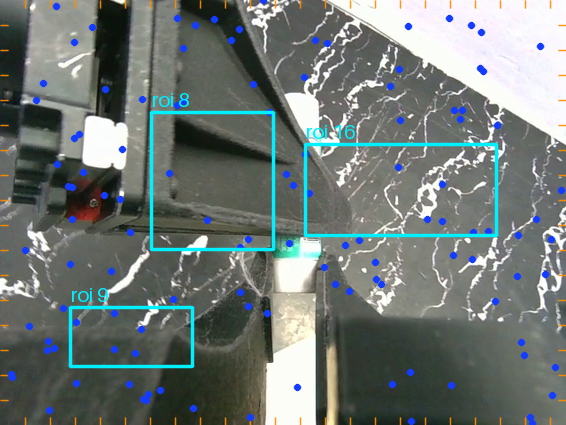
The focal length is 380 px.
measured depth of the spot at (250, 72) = 0.116 metres
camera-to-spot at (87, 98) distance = 0.075 metres
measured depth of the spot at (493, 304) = 0.386 metres
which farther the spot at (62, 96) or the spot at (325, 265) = the spot at (325, 265)
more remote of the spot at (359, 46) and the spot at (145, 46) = the spot at (359, 46)
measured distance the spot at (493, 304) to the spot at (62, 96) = 0.426 metres
